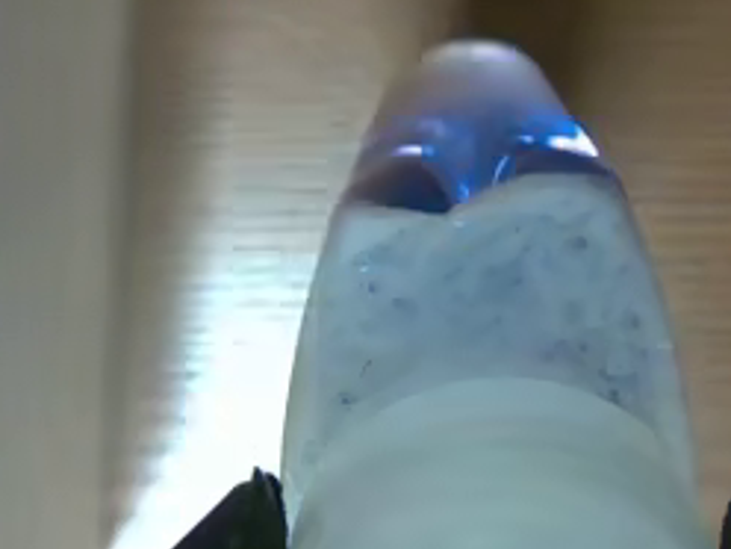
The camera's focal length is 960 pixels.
Query: From the camera, how far is point (16, 211), in meters?
Result: 0.202 metres.
Query: Please report the distance between the lens and point (181, 113). In meters, please.
Result: 0.253 metres.
Query: What distance is there between point (467, 4) and point (137, 154), in meters?
Result: 0.094 metres.
